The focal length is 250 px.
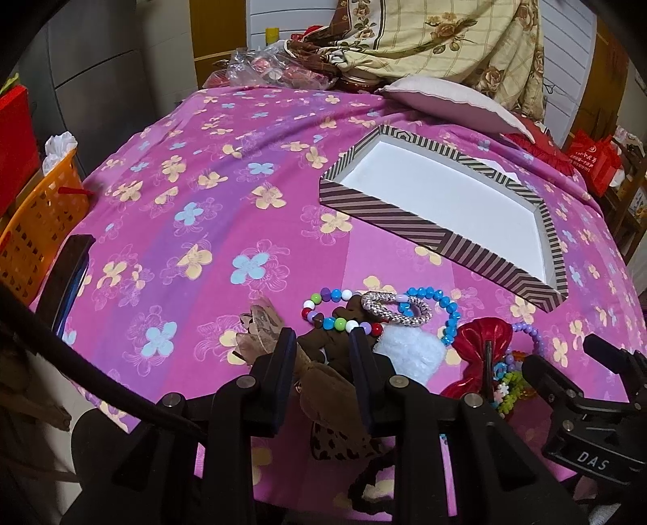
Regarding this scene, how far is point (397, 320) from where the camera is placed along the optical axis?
0.530 ft

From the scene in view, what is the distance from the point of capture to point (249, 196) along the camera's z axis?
27.4 cm

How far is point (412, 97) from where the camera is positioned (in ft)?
1.452

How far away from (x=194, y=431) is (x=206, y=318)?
0.540 ft

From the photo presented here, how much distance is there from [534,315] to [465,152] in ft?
1.240

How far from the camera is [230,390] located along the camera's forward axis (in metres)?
0.070

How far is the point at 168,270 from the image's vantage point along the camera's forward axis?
8.87 inches

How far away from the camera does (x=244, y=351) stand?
16.6 centimetres

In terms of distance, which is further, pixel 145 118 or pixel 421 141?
pixel 145 118

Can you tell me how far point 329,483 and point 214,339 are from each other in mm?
148

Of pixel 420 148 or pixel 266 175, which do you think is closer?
pixel 266 175

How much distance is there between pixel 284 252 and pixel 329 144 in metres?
0.228

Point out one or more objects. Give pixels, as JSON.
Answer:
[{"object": "orange basket", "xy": [36, 225]}]

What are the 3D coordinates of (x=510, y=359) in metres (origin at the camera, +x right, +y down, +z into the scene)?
(0.170, 0.081, 0.169)

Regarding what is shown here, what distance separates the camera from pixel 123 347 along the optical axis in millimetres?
173

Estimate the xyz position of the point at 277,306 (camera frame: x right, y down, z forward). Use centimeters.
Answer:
(-4.1, 3.1, 21.2)

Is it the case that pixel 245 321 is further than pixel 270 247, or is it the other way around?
pixel 270 247

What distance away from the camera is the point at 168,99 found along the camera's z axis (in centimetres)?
109.0
